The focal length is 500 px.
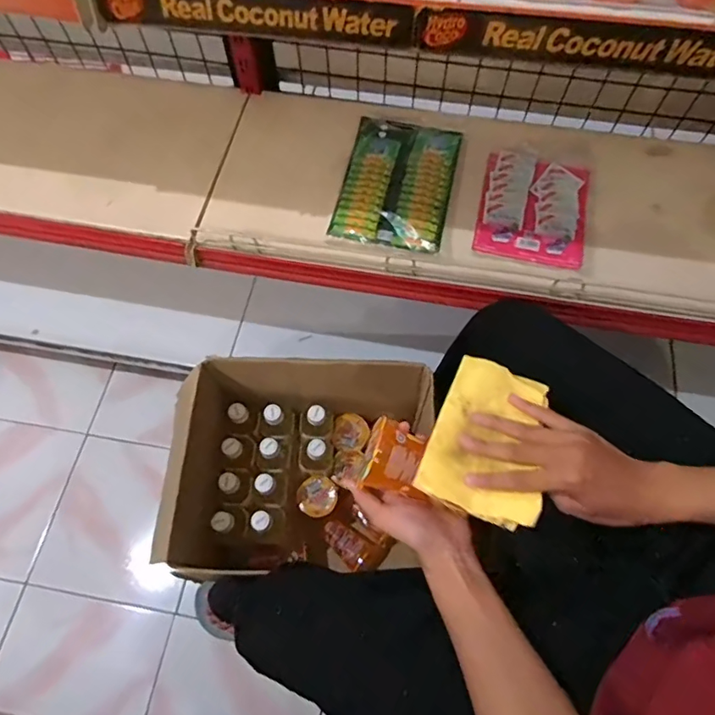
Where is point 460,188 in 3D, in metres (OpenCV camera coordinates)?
(0.163, -0.268, 0.792)

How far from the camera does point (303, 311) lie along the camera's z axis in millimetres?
1044

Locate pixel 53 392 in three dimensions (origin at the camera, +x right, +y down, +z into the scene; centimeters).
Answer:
(-68.2, 7.9, 112.2)

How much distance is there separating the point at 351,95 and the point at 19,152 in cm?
68.6

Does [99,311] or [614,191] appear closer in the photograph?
[614,191]

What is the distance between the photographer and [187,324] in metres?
1.035

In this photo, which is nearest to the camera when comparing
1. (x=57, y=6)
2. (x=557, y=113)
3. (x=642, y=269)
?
(x=57, y=6)

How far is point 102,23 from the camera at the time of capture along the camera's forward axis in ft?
1.609

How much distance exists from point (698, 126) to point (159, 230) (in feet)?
3.015

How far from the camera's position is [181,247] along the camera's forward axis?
775 millimetres

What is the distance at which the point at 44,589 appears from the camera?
0.940 meters

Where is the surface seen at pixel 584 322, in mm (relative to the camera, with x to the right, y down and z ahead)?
(342, -53, 751)

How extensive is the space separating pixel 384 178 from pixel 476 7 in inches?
15.02

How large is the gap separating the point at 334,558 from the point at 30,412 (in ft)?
2.442

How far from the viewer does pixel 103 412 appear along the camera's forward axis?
1.086 meters

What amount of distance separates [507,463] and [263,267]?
491 millimetres

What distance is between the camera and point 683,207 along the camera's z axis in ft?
2.549

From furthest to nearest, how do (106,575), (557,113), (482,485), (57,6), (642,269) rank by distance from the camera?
(106,575)
(557,113)
(642,269)
(57,6)
(482,485)

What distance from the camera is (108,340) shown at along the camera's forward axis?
103.2 cm

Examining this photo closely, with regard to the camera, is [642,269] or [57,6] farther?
[642,269]

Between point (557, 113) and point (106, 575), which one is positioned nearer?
point (557, 113)

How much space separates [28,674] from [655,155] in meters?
1.370

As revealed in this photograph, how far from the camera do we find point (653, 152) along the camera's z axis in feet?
2.675
